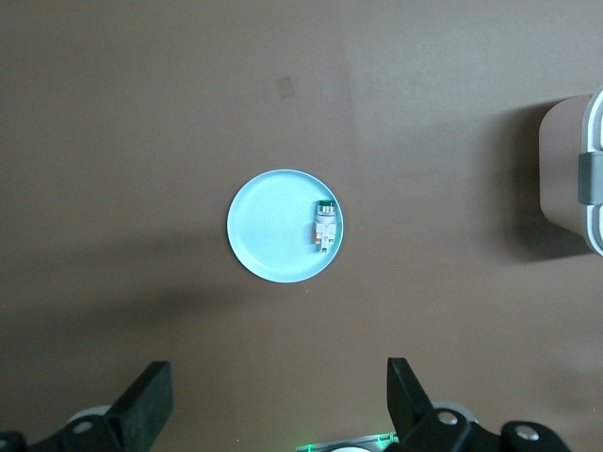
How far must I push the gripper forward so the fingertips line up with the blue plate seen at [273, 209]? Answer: 0.434 metres
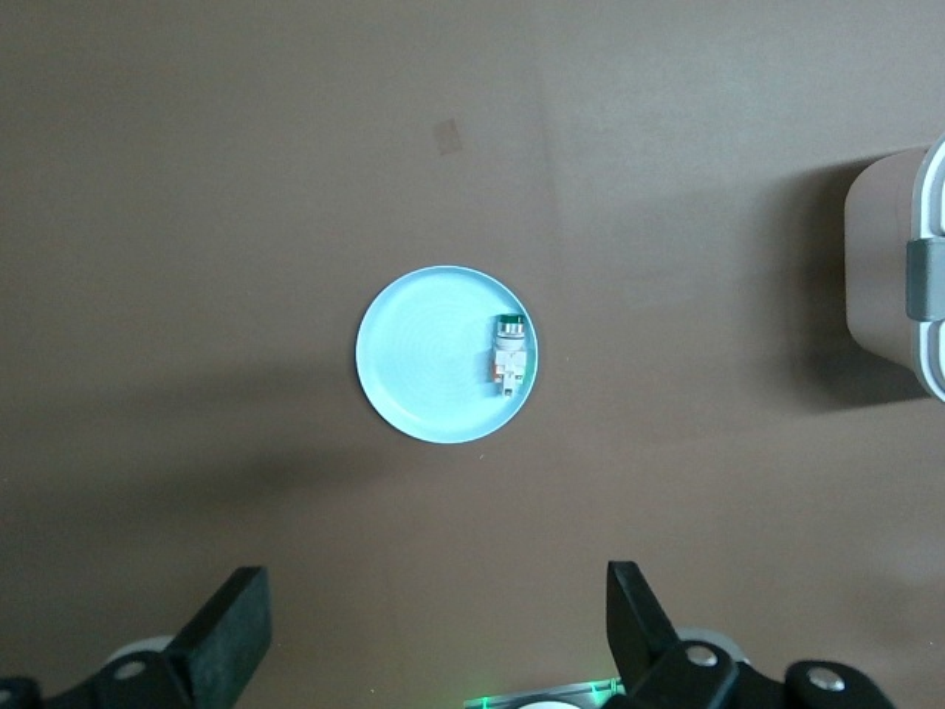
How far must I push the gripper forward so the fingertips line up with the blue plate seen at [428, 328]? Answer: 0.434 metres
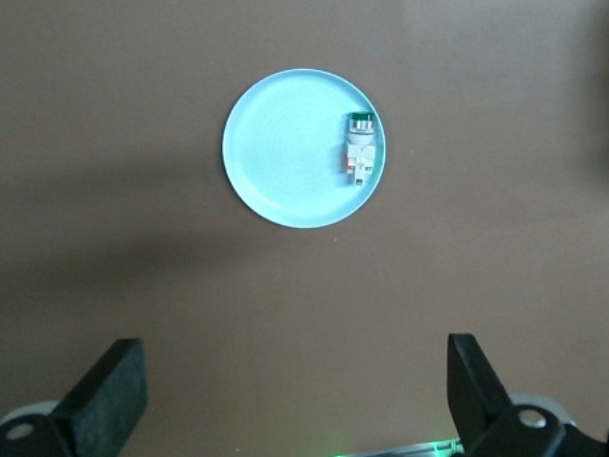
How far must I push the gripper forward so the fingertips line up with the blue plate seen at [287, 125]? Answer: 0.434 metres
